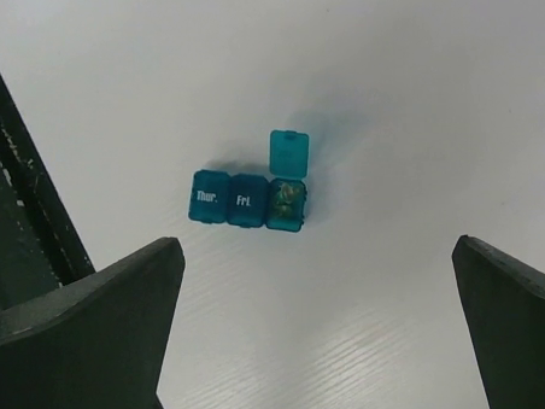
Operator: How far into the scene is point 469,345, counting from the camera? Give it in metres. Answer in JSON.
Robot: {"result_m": 0.354}
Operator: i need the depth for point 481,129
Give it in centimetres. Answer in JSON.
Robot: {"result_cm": 36.1}
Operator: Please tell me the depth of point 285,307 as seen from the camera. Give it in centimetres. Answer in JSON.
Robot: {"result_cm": 37.5}
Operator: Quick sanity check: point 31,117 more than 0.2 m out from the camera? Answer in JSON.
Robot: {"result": true}
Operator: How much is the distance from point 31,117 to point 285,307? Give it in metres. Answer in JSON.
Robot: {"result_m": 0.262}
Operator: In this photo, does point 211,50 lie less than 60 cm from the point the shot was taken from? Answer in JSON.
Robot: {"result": true}
